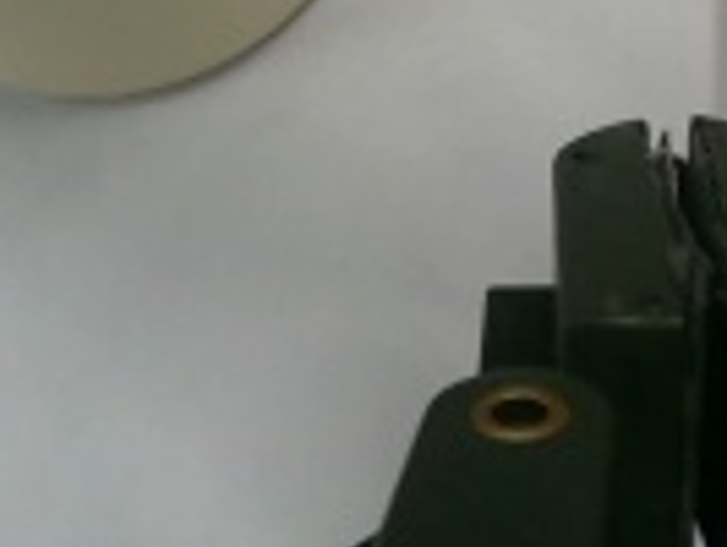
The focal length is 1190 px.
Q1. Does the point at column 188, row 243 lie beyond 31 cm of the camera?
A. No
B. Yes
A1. A.

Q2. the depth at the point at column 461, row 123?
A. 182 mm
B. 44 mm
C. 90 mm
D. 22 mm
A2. A.

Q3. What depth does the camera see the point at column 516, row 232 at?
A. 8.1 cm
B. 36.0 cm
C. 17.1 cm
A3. C.

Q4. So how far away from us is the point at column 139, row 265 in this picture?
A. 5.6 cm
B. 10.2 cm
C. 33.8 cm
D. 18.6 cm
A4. D.

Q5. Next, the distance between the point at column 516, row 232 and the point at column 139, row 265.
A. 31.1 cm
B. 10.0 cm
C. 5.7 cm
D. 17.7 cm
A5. C.

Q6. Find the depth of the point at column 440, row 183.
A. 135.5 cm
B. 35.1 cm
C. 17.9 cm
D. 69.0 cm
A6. C.

